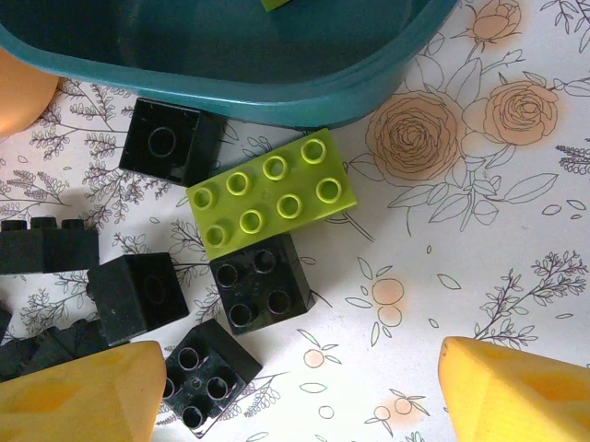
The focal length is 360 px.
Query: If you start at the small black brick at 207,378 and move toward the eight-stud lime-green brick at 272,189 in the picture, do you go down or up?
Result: up
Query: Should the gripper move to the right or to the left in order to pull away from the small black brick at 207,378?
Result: right
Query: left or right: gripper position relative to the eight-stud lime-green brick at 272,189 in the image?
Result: right
